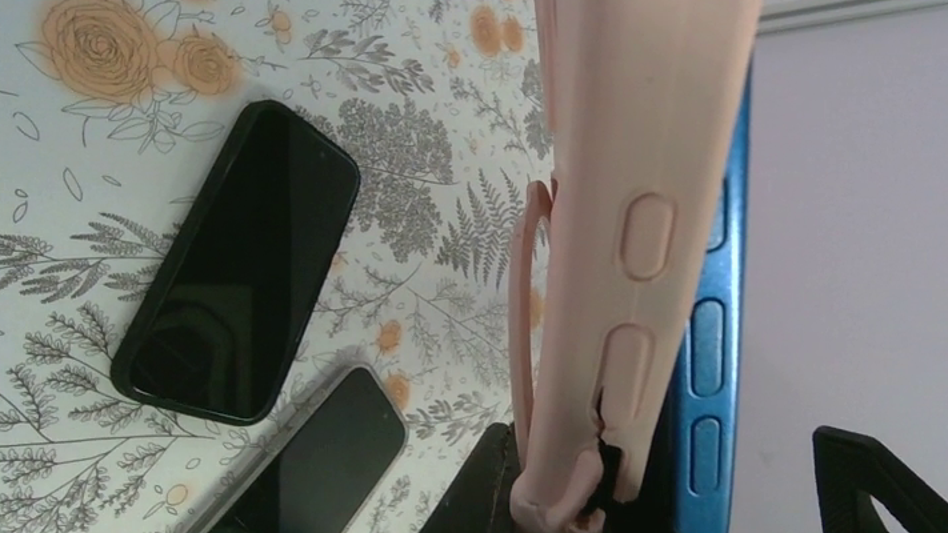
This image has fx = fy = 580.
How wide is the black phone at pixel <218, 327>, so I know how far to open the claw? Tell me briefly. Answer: Looks like 7.6 centimeters.
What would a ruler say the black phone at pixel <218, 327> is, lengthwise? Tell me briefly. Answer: around 15.1 centimeters
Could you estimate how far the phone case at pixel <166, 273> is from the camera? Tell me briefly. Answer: Roughly 24.8 centimeters.
